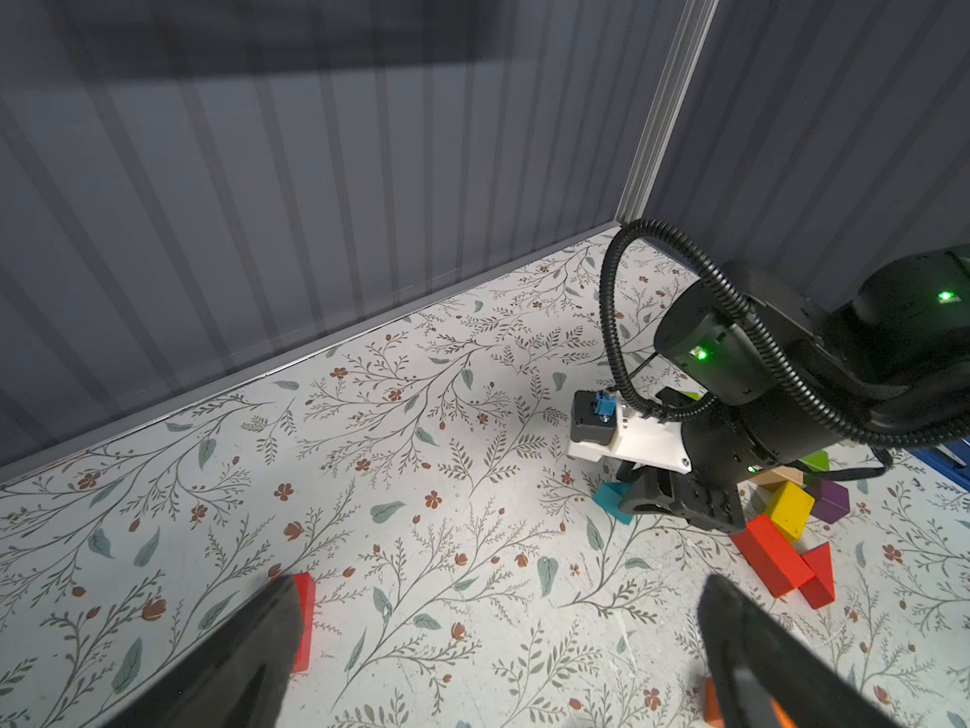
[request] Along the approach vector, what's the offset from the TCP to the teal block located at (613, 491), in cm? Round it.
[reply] ~24 cm.
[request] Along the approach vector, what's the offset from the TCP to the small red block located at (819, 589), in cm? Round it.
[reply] ~18 cm.
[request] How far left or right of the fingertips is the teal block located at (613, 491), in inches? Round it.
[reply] Right: 5 in.
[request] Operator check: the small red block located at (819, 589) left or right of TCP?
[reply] Right.
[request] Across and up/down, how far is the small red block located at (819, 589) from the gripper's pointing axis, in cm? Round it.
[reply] Right: 29 cm and down: 25 cm.
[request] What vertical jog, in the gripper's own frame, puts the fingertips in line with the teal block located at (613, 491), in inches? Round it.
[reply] Down: 8 in.
